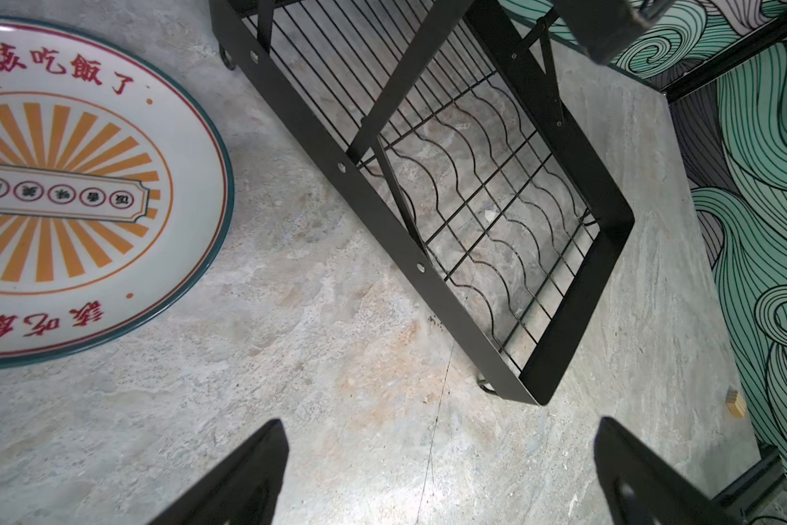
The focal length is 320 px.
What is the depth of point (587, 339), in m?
0.423
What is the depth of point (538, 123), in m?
0.424
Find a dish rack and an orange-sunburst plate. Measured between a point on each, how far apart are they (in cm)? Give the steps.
Dish rack: at (338, 45), depth ≈ 32.6 cm
Orange-sunburst plate: at (113, 172), depth ≈ 22.0 cm
Gap in the image plane ≈ 18.8 cm
Depth gap = 32.6 − 22.0 = 10.6 cm
Straight-line distance = √(gap in the image plane² + depth gap²) = √(18.8² + 10.6²) = 21.6 cm
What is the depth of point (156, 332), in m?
0.216
